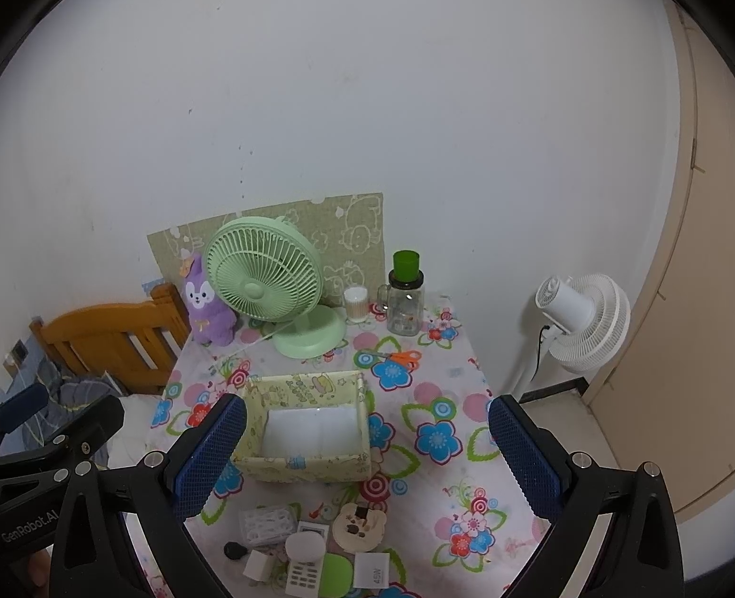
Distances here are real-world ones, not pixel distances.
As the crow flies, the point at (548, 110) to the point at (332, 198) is 0.566 meters.
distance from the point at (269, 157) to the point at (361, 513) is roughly 0.657 meters
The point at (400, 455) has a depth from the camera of 0.418 meters.
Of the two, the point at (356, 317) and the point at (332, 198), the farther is the point at (356, 317).
